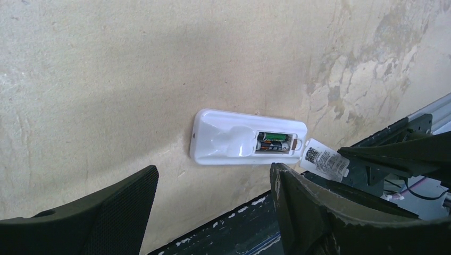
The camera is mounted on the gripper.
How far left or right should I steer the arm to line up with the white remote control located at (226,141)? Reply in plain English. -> The left/right displacement of the white remote control located at (226,141) relative to the tool tip is 0.6 cm right.
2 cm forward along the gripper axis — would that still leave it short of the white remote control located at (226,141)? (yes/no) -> yes
